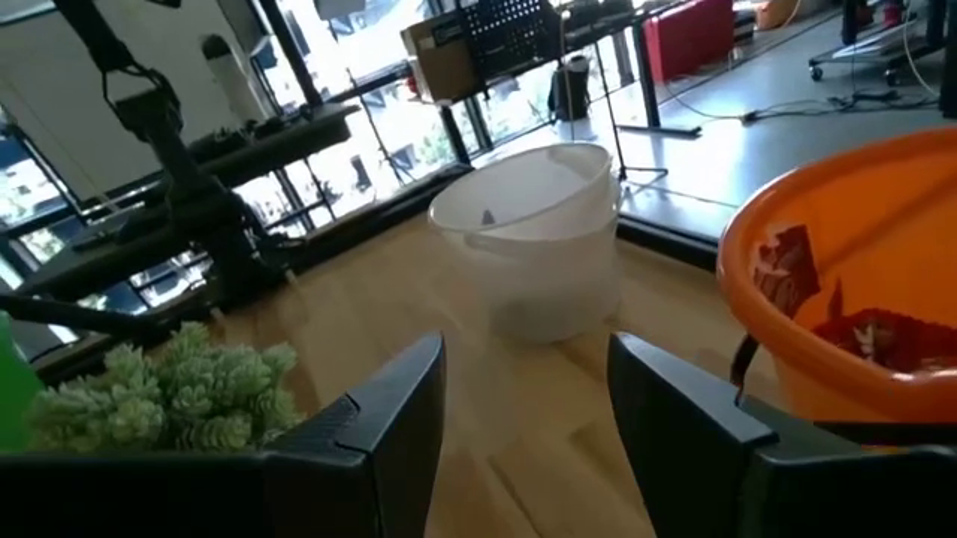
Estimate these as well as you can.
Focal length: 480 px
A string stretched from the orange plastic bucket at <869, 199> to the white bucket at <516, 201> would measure 29.0 centimetres.
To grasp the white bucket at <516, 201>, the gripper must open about 11.2 centimetres.
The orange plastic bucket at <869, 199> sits 18.8 centimetres from the camera.
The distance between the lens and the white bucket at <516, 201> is 44.8 centimetres.
